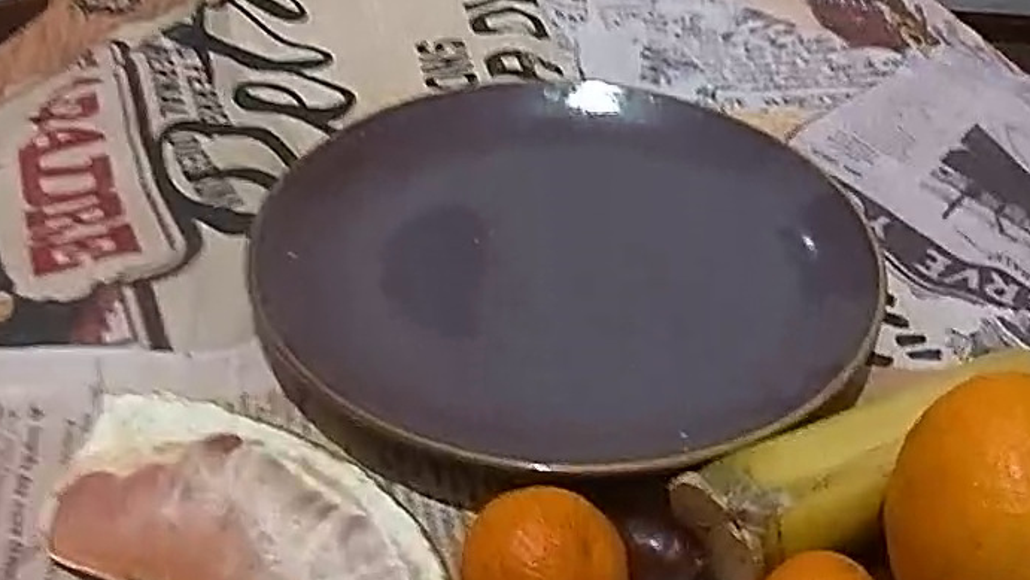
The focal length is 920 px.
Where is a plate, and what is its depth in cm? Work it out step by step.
Position in the image: (517, 273)
Edge pixels: (251, 286), (880, 270)
Span in the image = √((880 − 251)² + (286 − 270)²) = 629 px
True span ≈ 18.9 cm
Depth = focal length × true span ÷ span in the image = 920 × 18.9 ÷ 629 = 27.6 cm
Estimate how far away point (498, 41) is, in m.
0.419
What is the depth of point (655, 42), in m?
0.443
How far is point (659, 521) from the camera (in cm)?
21.2
